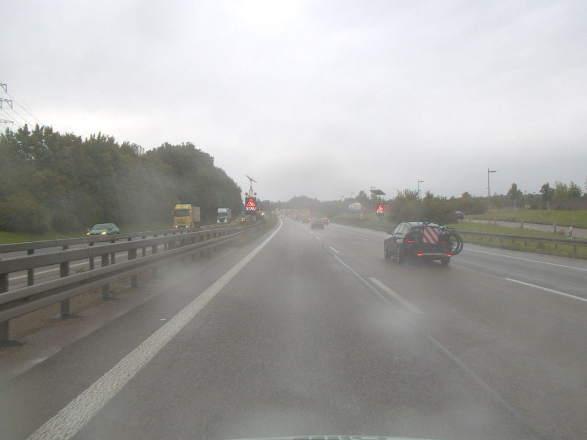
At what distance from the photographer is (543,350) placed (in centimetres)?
706

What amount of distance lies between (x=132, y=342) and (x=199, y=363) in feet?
4.71

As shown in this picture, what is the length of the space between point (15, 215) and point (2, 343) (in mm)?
57259

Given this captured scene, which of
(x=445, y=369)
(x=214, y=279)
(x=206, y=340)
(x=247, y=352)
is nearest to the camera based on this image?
(x=445, y=369)

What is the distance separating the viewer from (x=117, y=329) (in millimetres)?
8337

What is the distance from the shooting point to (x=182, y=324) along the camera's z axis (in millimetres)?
8732

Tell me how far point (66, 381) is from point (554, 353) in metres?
5.37

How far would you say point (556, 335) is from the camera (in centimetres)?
798

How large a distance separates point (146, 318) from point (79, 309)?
1.74 metres

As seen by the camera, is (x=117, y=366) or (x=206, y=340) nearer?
(x=117, y=366)

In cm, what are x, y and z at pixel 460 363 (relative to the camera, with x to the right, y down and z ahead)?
(180, 148, 636)

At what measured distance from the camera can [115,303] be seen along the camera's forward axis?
10.9m

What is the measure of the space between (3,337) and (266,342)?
10.3 ft

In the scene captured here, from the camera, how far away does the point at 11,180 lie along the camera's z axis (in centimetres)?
6941

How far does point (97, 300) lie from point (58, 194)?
62.2m

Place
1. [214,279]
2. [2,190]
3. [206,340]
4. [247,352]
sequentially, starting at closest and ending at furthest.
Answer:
[247,352] → [206,340] → [214,279] → [2,190]

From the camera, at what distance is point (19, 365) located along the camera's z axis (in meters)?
6.36

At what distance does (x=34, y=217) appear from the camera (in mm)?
62139

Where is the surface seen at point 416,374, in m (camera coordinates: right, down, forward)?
(1.23, 1.46, 5.86)

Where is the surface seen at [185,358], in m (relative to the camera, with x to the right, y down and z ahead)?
(-1.20, 1.47, 6.66)

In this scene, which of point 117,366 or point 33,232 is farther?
point 33,232

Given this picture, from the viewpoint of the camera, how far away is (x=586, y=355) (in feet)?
22.3
